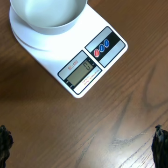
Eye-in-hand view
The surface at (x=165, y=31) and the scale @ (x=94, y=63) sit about 7.4 inches from each other.
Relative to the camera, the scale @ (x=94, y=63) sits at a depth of 11.4 inches.
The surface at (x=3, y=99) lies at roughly 10.9 inches from the camera.
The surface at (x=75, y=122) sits 11.1 inches from the camera.
